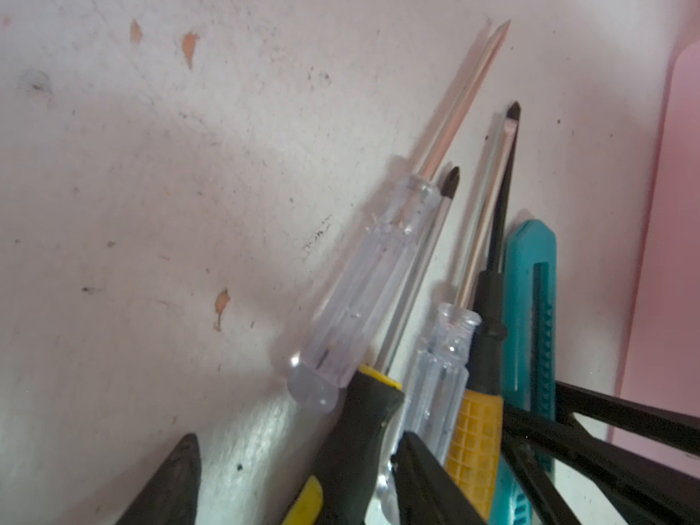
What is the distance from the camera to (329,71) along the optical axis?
107 mm

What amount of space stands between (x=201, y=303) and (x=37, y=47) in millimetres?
65

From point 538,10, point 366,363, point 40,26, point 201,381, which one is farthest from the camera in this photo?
point 538,10

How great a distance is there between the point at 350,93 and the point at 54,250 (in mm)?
92

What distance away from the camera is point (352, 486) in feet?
0.350

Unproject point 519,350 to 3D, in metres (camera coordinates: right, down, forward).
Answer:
(0.067, 0.033, 0.157)

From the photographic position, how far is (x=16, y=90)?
0.211ft

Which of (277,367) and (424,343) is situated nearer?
(277,367)

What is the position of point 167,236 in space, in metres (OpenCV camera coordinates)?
(-0.047, -0.006, 0.085)

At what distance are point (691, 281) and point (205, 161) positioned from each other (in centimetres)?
24.9

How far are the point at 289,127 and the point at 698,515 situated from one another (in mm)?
148

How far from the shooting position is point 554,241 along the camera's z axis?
16.9 centimetres

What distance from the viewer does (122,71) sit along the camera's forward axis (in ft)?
0.247

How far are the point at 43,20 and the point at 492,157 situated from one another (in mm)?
151

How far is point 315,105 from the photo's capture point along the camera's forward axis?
4.15 inches

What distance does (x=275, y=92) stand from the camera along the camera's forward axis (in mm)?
98

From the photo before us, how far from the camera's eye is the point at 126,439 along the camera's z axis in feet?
0.275

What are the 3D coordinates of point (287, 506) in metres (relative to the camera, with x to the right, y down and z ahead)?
(-0.021, 0.074, 0.115)

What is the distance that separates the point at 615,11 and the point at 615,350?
0.169 meters

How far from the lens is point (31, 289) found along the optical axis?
69 millimetres

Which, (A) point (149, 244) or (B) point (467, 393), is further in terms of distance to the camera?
(B) point (467, 393)

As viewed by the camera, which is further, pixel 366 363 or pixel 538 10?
pixel 538 10

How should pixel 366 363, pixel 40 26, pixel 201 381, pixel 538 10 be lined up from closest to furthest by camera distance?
pixel 40 26
pixel 201 381
pixel 366 363
pixel 538 10
